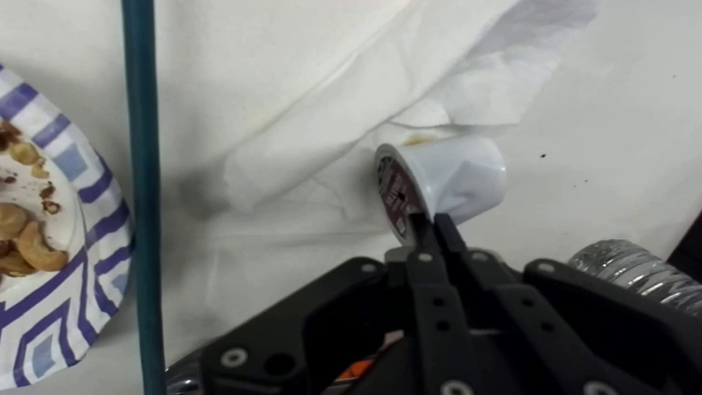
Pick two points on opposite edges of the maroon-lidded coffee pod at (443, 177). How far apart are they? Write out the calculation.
Physical size ≈ 6.0 cm
Opposite edges: (381, 200), (502, 157)
Apparent size = √((502 - 381)² + (200 - 157)²) = 128 px
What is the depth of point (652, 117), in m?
0.230
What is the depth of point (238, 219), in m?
0.193
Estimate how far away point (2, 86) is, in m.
0.109
